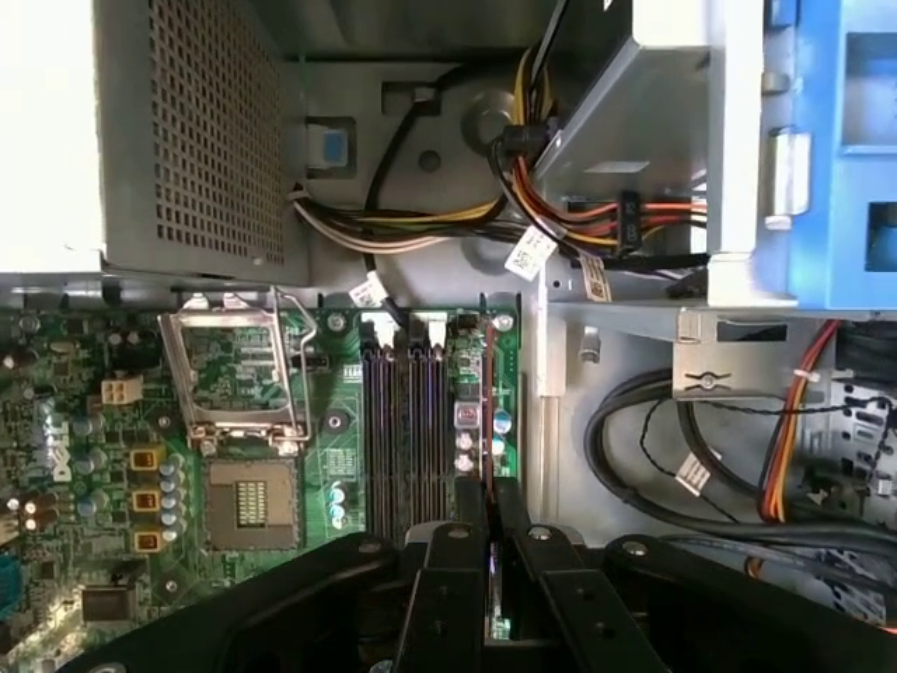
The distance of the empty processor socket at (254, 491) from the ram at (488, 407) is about 0.110 meters.
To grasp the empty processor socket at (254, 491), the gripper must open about 0.039 meters.
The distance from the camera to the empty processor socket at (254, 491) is 0.245 meters.
